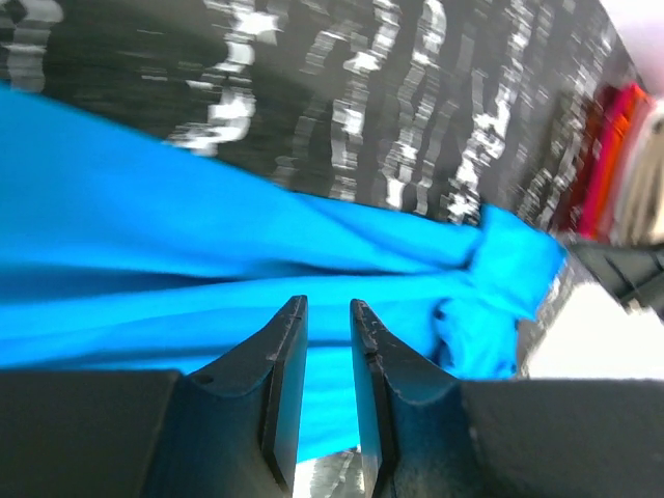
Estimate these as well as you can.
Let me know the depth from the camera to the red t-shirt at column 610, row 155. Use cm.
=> Looks like 58.7 centimeters.
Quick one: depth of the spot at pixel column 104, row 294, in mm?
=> Estimated at 189 millimeters.
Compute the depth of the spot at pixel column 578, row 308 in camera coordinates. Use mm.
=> The spot at pixel column 578, row 308 sits about 667 millimeters away.
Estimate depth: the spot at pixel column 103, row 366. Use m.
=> Roughly 0.204 meters.
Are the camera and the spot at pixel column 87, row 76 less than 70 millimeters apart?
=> No.
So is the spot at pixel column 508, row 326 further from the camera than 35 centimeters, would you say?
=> Yes.
